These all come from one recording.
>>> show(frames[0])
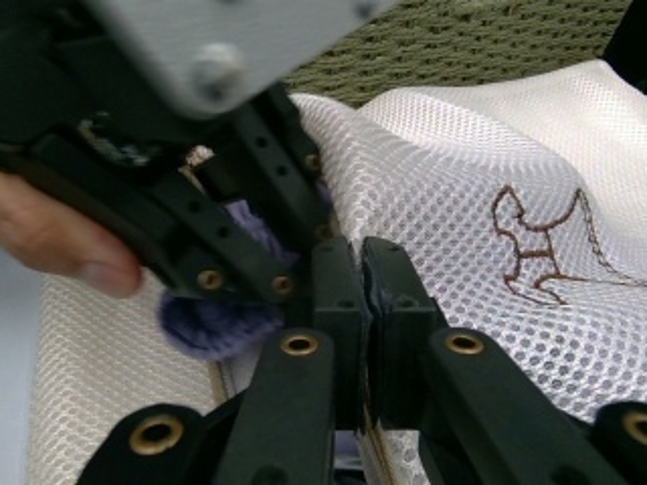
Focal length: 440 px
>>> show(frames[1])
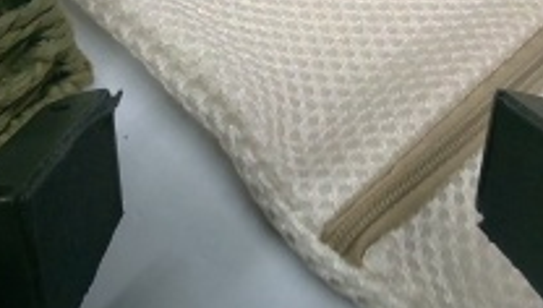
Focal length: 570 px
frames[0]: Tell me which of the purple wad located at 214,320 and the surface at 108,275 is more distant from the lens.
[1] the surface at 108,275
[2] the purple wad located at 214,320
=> [2] the purple wad located at 214,320
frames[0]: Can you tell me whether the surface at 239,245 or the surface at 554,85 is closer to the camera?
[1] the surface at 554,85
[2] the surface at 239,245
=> [2] the surface at 239,245
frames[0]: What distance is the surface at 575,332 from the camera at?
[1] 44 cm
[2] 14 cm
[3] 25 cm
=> [2] 14 cm
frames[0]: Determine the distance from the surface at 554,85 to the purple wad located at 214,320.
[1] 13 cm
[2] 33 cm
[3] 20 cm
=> [2] 33 cm
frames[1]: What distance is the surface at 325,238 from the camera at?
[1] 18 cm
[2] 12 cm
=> [2] 12 cm
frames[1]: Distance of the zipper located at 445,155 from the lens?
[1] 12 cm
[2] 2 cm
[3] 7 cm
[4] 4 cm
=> [1] 12 cm
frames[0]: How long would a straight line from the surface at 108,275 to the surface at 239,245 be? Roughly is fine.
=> 3 cm
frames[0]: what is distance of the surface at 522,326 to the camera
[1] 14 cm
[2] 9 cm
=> [1] 14 cm
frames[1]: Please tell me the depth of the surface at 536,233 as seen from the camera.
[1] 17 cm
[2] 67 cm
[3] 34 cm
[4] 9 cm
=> [4] 9 cm
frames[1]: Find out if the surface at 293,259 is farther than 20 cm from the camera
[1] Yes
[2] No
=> [2] No
